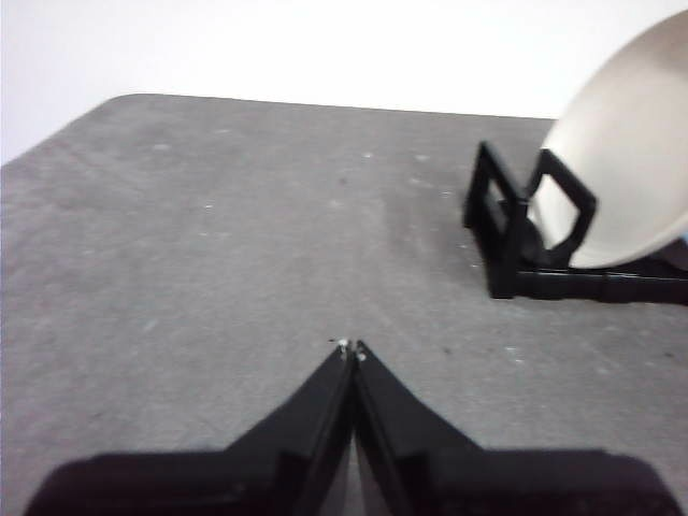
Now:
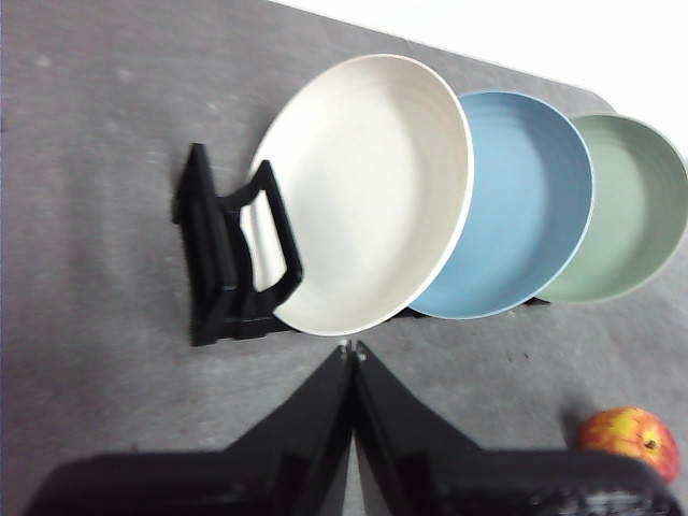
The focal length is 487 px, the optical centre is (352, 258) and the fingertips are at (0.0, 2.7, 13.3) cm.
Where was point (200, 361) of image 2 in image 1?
[500, 306]
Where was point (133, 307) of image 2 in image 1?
[438, 269]
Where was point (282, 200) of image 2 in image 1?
[567, 167]
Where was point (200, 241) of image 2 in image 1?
[490, 217]
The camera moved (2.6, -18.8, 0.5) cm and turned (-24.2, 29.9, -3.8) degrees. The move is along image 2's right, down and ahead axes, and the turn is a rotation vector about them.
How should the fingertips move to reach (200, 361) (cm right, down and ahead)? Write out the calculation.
In image 1: (500, 306)
Lens distortion: small
Without the rotation = (500, 306) rotated by (24.2, -29.9, 3.8) degrees = (240, 92)
Parallax in y = 92 - 361 = -269 px
Pixels from centre = 92 - 258 = -166 px
Depth = (focal length * move down - pixels from centre * move ahead) / parallax = (487 * (-18.8) - (-166) * 0.5) / (-269) = (-9155.6 - (-83)) / (-269) = -9072.6 / (-269) = 33.7 cm
Right of the camera = (x - centre x) * depth / focal length = (200 - 352) * 33.7 / 487 = -10.5 cm
Down from the camera = (y - centre y) * depth / focal length = (361 - 258) * 33.7 / 487 = 7.1 cm
Offset = (right, down, depth) - fingertips = (-10.5, 7.1, 33.7) - (0.0, 2.7, 13.3) = (-10.5, 4.4, 20.4) cm
Between the fingers? no
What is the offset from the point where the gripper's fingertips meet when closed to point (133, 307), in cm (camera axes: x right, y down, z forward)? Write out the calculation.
In image 1: (438, 269)
Lens distortion: small
Without the rotation = (438, 269) rotated by (24.2, -29.9, 3.8) degrees = (175, 39)
Parallax in y = 39 - 307 = -268 px
Pixels from centre = 39 - 258 = -219 px
Depth = (focal length * move down - pixels from centre * move ahead) / parallax = (487 * (-18.8) - (-219) * 0.5) / (-268) = (-9155.6 - (-109.5)) / (-268) = -9046.1 / (-268) = 33.8 cm
Right of the camera ≈ -15.0 cm
Down from the camera ≈ 3.4 cm
Offset = (right, down, depth) - fingertips = (-15.0, 3.4, 33.8) - (0.0, 2.7, 13.3) = (-15.0, 0.7, 20.5) cm
Between the fingers? no
